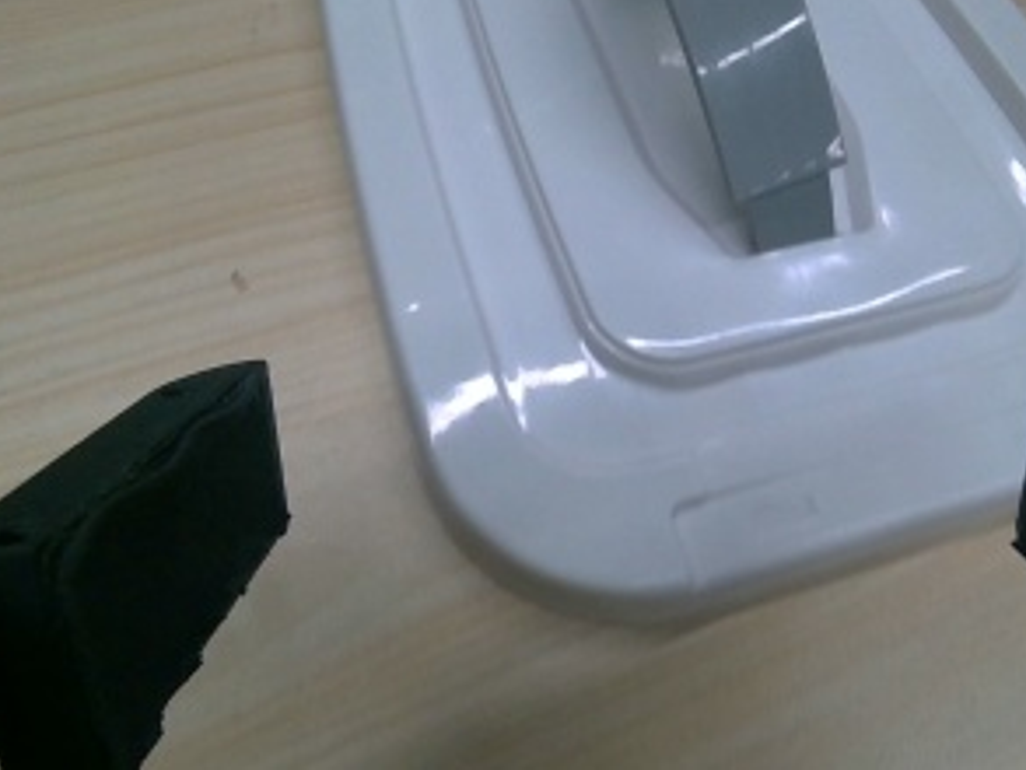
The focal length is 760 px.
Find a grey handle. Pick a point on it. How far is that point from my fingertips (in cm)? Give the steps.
Where the fingertips would meet: pixel (646, 400), depth ≈ 11.4 cm
Grey handle: pixel (751, 78), depth ≈ 14.4 cm
Ahead = object depth − fingertip depth = 14.4 − 11.4 = 3.0 cm
Right of the fingertips ≈ 2.3 cm
Down from the fingertips ≈ -5.9 cm
Total distance = √(ahead² + right² + down²) = √(3.0² + 2.3² + (-5.9)²) = 7.0 cm
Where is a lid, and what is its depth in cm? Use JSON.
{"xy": [541, 404], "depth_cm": 14.1}
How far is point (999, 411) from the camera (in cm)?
14.3
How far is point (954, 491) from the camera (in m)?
0.14
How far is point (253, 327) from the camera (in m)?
0.16
